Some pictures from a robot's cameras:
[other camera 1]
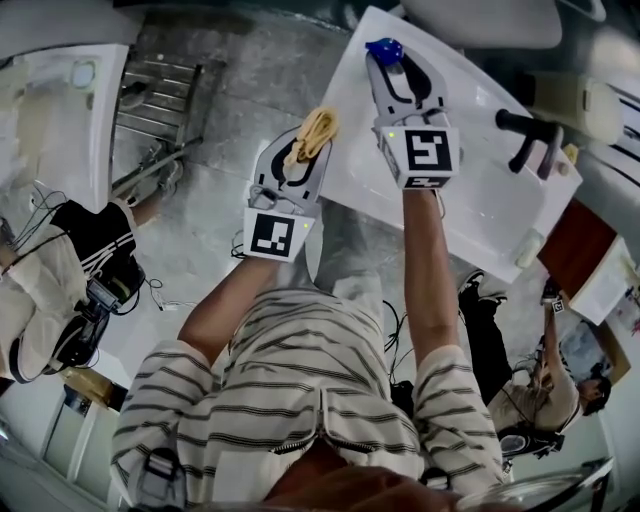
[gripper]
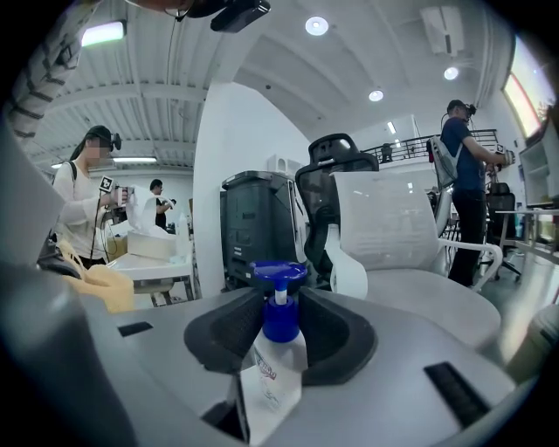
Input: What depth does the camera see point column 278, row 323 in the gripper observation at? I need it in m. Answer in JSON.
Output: {"estimate_m": 0.09}
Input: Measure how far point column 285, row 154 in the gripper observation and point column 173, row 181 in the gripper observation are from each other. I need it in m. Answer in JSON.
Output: {"estimate_m": 3.38}
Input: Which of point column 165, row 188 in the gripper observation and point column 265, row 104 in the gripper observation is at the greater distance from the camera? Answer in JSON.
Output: {"estimate": "point column 165, row 188 in the gripper observation"}
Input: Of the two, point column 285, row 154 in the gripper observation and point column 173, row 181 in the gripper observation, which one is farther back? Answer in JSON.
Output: {"estimate": "point column 173, row 181 in the gripper observation"}
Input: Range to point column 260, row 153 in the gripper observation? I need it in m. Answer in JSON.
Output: {"estimate_m": 2.30}
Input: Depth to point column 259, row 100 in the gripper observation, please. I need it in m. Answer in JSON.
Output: {"estimate_m": 2.27}
